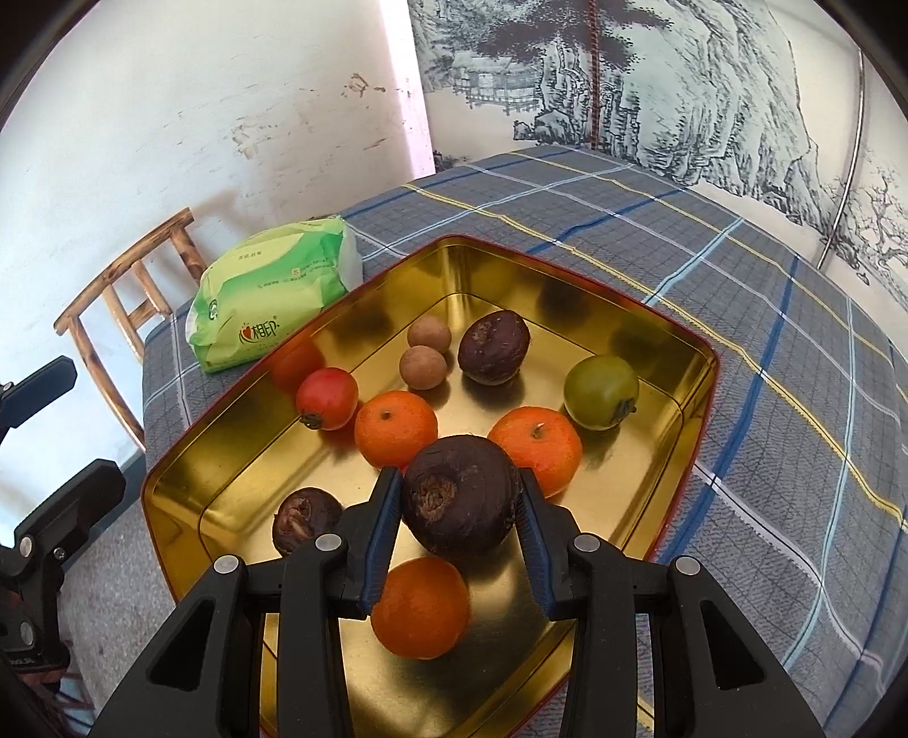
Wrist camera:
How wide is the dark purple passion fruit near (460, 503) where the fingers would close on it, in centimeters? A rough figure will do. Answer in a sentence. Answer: For the dark purple passion fruit near (460, 503), the width is 4 centimeters.
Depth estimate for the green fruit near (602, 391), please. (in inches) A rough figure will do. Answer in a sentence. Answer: The range from the camera to the green fruit near (602, 391) is 6 inches.
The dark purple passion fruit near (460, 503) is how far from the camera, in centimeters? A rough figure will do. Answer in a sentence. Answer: The dark purple passion fruit near (460, 503) is at a depth of 10 centimeters.
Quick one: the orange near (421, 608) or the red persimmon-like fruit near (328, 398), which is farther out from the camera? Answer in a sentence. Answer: Depth comparison of the red persimmon-like fruit near (328, 398) and the orange near (421, 608): the farther is the red persimmon-like fruit.
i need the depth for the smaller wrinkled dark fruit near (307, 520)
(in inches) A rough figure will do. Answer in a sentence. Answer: The z-distance from the camera to the smaller wrinkled dark fruit near (307, 520) is 5 inches.
